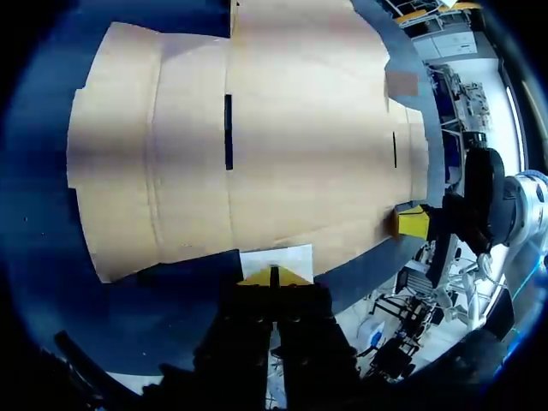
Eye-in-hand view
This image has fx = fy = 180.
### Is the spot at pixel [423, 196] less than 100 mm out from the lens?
nope

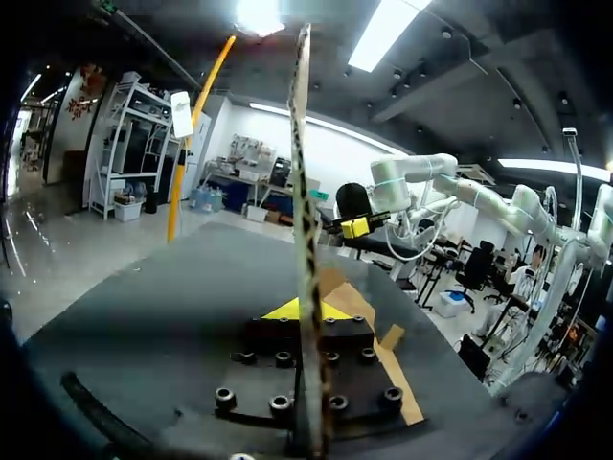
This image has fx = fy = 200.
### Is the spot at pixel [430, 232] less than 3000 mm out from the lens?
yep

